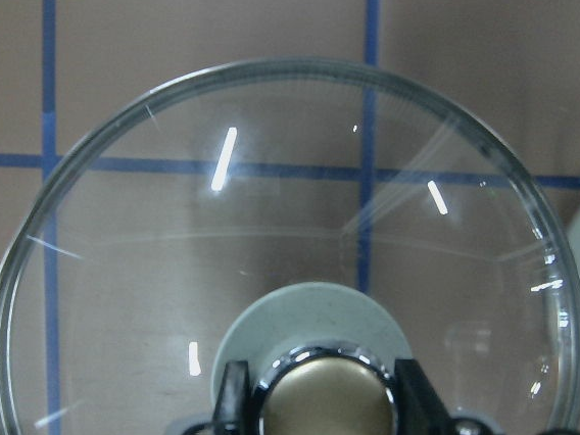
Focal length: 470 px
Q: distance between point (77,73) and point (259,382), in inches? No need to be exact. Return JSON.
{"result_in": 13}
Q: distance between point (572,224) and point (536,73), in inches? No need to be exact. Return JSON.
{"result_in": 5}
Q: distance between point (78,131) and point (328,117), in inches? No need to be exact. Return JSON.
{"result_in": 8}
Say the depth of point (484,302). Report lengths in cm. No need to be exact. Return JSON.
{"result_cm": 36}
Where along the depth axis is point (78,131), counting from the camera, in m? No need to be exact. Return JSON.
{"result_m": 0.37}
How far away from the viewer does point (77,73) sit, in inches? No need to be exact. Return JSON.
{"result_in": 15}
